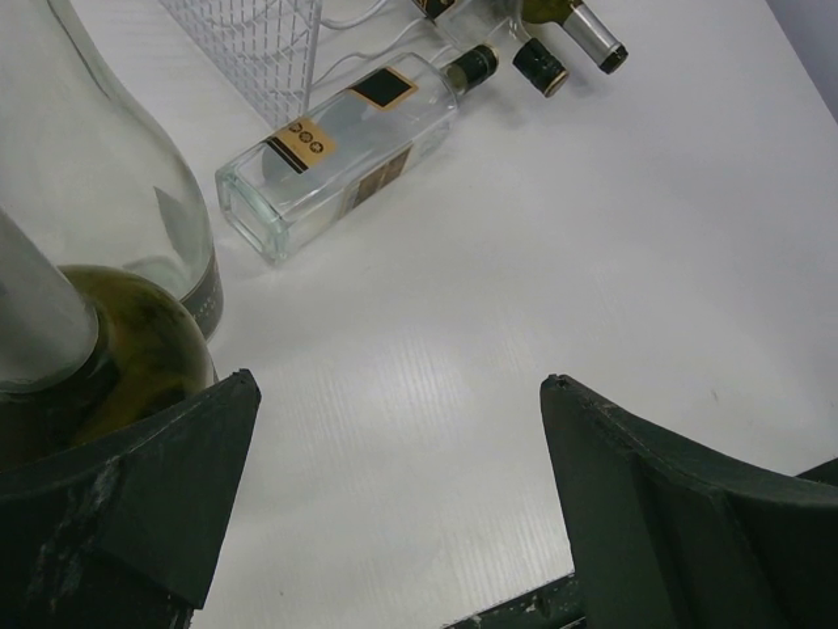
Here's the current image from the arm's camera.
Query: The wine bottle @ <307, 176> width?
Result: approximately 7.8 centimetres
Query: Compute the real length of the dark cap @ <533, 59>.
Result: approximately 4.8 centimetres
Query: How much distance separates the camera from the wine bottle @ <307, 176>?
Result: approximately 34.9 centimetres
